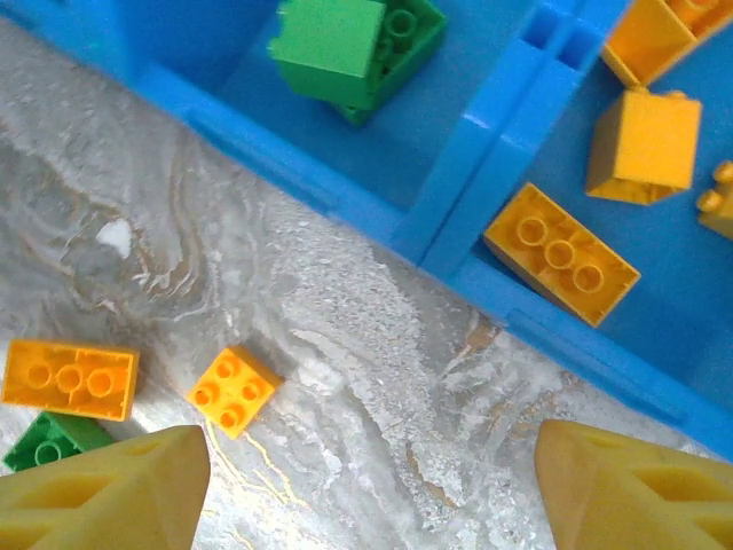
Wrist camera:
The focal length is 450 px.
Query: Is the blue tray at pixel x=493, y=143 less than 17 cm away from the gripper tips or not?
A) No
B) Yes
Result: B
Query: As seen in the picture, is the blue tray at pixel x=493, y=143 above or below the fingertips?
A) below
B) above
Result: B
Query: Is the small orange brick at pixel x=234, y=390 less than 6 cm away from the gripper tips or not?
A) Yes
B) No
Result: B
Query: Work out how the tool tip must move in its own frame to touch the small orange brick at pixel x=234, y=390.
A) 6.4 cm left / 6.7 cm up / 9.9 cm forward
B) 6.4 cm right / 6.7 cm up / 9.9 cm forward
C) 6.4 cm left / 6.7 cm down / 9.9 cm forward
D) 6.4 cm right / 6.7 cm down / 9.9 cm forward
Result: C
